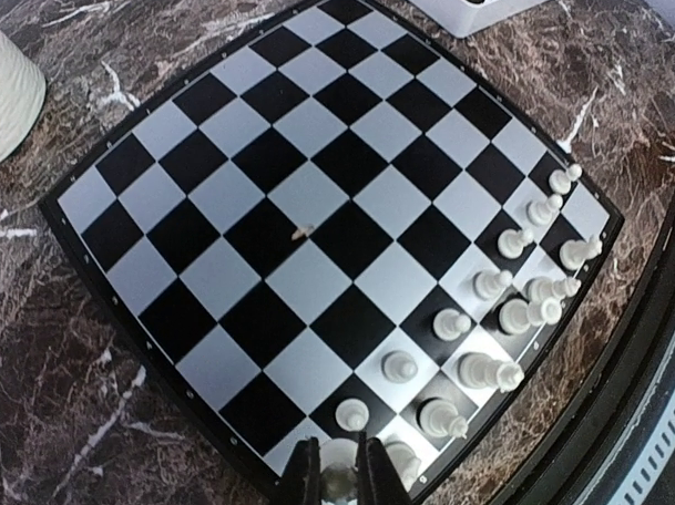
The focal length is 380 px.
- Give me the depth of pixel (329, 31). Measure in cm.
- About 23.3 cm from the camera.
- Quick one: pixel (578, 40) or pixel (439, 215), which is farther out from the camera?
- That's pixel (578, 40).
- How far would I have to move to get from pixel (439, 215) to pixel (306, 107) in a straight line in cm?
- Estimated: 9.9 cm.
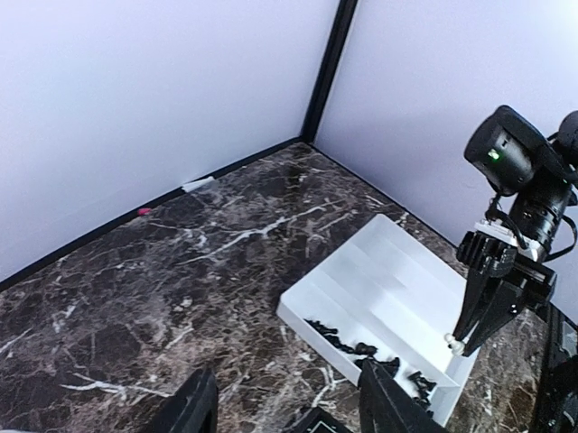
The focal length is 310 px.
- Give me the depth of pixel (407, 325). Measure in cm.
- About 41.2 cm from the camera.
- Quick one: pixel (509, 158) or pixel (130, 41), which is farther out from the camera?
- That's pixel (130, 41).
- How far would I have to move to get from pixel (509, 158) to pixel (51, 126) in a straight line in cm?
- Estimated: 48.8 cm.
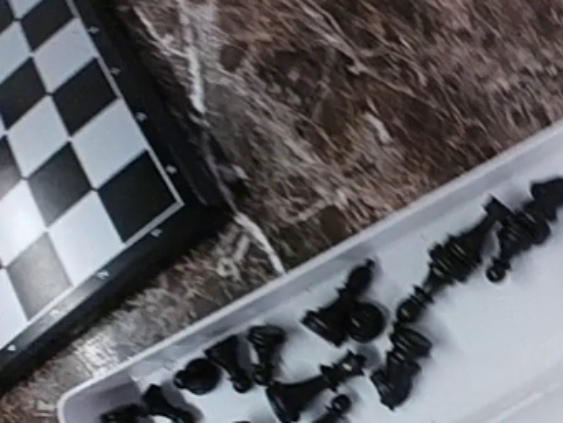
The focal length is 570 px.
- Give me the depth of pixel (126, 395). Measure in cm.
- About 23.6 cm from the camera.
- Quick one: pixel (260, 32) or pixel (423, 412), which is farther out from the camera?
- That's pixel (260, 32).
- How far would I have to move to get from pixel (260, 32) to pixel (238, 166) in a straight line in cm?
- Estimated: 6.8 cm.
